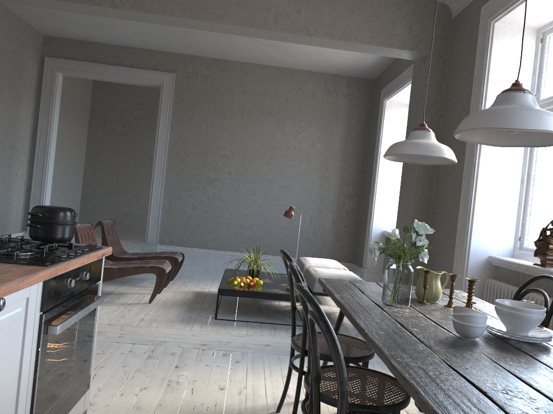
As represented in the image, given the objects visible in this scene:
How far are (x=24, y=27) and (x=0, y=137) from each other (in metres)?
1.62

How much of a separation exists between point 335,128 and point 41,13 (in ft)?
14.5

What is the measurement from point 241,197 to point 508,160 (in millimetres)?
4543

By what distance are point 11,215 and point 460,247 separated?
244 inches

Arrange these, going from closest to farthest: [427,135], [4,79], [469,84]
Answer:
[427,135] → [469,84] → [4,79]

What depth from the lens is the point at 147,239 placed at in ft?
24.4

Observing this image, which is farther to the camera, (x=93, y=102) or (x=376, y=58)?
(x=93, y=102)

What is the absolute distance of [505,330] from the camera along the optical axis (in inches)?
73.6

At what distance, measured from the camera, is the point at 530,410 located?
3.71 ft

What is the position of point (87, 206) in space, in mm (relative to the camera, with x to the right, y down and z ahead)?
(-4214, -16, 9626)

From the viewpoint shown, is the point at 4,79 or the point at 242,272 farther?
the point at 4,79

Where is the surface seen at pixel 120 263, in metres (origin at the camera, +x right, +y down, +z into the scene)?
(-1.89, 0.61, 5.12)

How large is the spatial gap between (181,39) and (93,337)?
18.0ft

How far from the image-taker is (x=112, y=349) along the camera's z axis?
336 centimetres

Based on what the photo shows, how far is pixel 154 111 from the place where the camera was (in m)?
9.72

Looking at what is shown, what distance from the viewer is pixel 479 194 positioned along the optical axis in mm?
3843

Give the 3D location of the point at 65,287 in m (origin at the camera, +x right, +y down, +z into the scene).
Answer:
(-0.87, 0.30, 1.79)

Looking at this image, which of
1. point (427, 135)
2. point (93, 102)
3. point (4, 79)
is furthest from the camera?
point (93, 102)

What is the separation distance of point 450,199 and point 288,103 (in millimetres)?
3962

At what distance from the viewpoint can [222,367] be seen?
3225mm

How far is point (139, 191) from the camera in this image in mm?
9720

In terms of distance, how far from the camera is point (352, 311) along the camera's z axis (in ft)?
6.62

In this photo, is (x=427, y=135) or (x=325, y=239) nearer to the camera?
(x=427, y=135)
